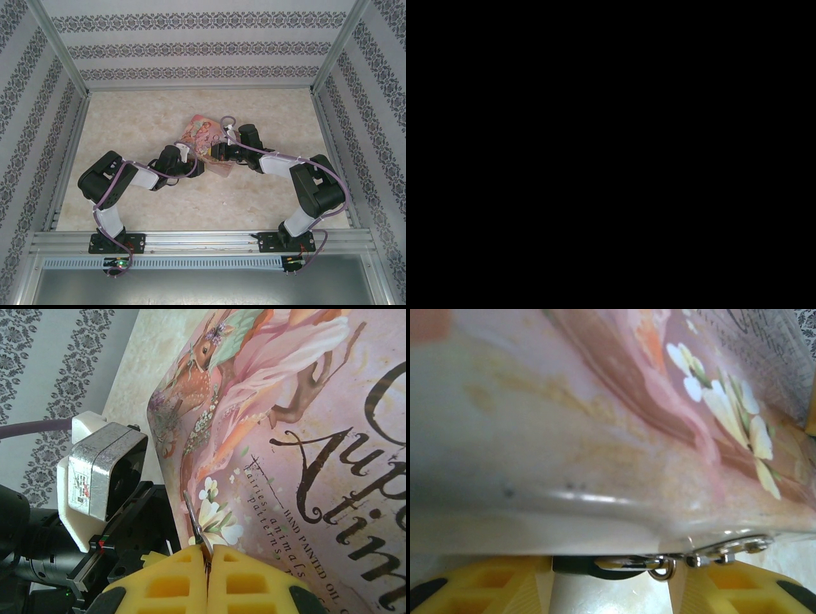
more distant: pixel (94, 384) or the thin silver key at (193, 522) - pixel (94, 384)
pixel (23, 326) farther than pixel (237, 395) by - 0.422 m
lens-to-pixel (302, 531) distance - 0.081 m
